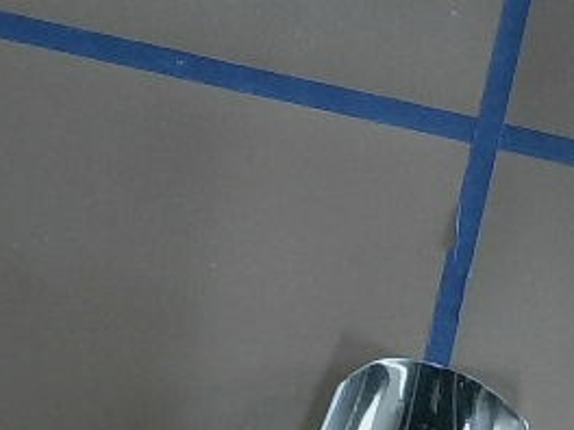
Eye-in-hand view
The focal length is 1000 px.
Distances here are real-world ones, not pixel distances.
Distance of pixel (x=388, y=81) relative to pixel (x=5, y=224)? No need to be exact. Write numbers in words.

One hundred fifty-three millimetres

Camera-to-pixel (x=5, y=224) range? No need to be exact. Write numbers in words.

Three hundred seventy-six millimetres

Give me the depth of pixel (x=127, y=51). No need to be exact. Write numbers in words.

Three hundred eighty-two millimetres

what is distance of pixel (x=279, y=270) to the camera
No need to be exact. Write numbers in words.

Three hundred seventy-seven millimetres

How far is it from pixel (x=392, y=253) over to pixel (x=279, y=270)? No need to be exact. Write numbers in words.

Forty-three millimetres

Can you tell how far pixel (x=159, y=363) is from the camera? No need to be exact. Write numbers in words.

Three hundred seventy-three millimetres

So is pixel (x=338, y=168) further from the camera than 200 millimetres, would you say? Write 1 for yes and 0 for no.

1

